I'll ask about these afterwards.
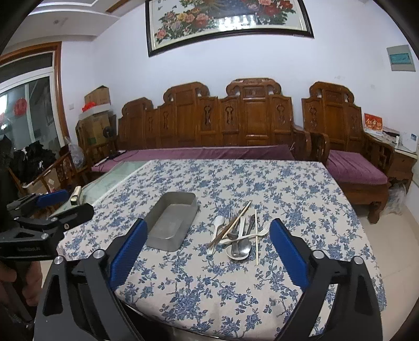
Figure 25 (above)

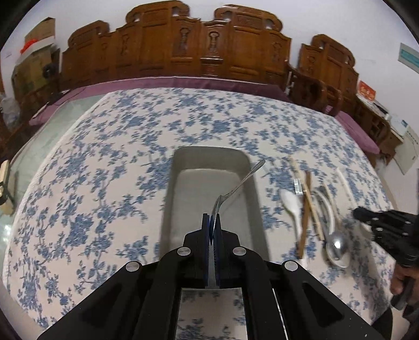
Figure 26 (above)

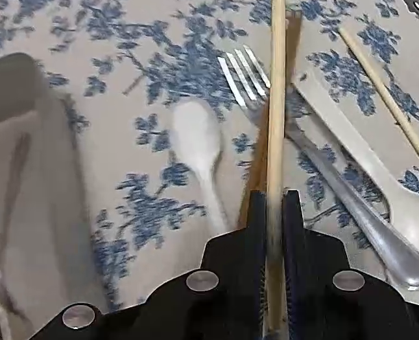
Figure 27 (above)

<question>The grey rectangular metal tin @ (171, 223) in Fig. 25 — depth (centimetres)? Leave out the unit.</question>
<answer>48.2</answer>
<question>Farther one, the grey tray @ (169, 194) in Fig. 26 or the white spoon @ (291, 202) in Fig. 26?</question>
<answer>white spoon</answer>
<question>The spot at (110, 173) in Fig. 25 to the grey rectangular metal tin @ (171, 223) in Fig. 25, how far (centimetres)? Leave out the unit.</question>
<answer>75.4</answer>
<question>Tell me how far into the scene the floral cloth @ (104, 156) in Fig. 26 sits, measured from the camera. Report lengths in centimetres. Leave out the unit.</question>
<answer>31.1</answer>
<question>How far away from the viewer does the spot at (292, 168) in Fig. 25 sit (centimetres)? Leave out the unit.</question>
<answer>72.1</answer>
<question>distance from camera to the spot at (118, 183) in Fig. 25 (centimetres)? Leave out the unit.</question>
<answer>79.3</answer>
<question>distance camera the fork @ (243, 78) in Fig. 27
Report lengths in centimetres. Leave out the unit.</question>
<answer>25.6</answer>
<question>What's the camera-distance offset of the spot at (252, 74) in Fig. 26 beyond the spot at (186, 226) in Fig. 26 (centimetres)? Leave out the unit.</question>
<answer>83.8</answer>
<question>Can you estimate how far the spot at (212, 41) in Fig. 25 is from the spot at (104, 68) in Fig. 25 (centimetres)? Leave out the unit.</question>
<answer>166.7</answer>
